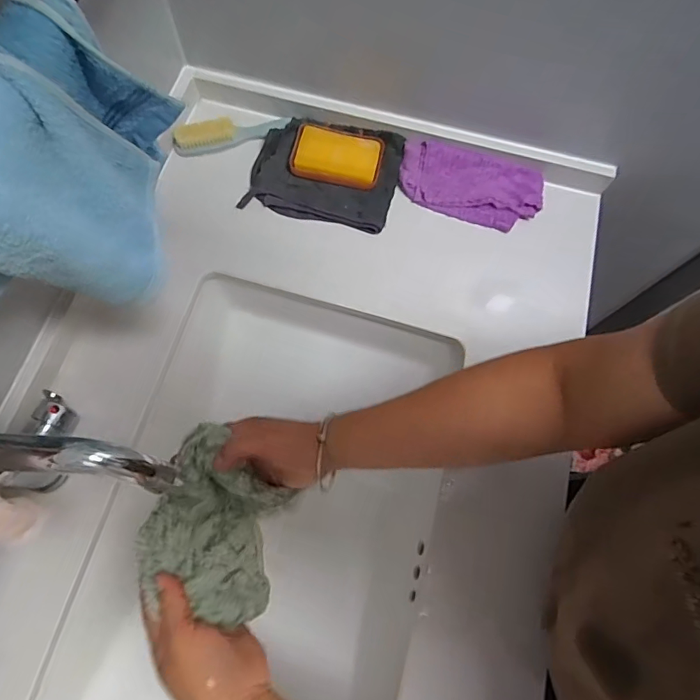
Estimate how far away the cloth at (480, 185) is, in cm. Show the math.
Edges: (400, 164), (543, 204)
True size ≈ 19.4 cm
Apparent size = sqrt((543 - 400)^2 + (204 - 164)^2) = 148 px
Focal length ≈ 500 px
Depth = focal length * true size / apparent size = 500 * 19.4 / 148 = 65.5 cm
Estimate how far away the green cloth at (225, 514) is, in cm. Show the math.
Edges: (200, 423), (153, 612)
True size ≈ 17.3 cm
Apparent size = sqrt((200 - 153)^2 + (612 - 423)^2) = 195 px
Depth = focal length * true size / apparent size = 500 * 17.3 / 195 = 44.4 cm
